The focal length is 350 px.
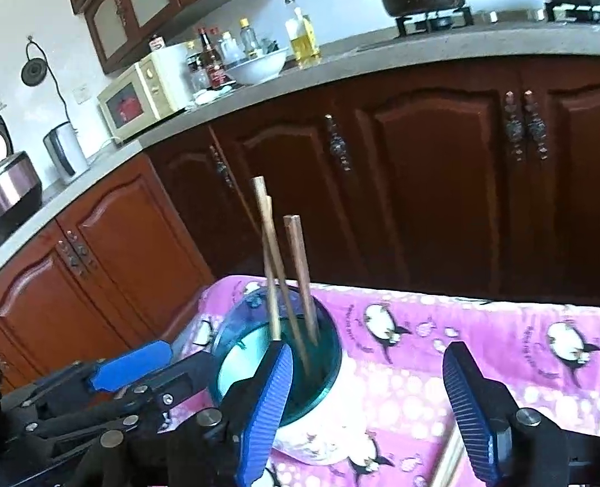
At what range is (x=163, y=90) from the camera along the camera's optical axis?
1.198m

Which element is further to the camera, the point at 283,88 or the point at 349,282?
the point at 349,282

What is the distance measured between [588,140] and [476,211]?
0.306 metres

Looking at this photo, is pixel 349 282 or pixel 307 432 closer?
pixel 307 432

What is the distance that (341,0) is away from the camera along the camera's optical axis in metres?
1.023

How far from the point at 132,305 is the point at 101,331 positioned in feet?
0.510

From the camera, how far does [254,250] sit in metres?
1.193

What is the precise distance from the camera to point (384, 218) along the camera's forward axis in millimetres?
847

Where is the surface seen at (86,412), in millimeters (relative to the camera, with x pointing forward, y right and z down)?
(114, -95, 67)

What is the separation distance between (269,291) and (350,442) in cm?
15.6

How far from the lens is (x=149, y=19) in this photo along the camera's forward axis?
3.679 ft

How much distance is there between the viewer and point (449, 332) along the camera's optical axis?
304mm

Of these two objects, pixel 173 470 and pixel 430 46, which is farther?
pixel 430 46

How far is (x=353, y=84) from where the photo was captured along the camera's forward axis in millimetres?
669

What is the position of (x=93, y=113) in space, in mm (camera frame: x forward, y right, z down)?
(1409, -1049, -638)

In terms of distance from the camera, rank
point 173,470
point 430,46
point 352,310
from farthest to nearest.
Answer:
point 430,46 > point 352,310 > point 173,470

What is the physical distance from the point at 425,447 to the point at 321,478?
102mm

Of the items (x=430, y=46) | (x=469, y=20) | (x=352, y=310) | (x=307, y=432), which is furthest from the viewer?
(x=469, y=20)

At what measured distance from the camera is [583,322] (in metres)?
0.227

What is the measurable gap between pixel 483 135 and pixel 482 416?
0.663m

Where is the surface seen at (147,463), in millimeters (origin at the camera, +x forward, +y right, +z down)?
(70, -43, 55)

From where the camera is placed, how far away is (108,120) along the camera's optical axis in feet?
4.684

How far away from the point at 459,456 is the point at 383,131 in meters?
0.640
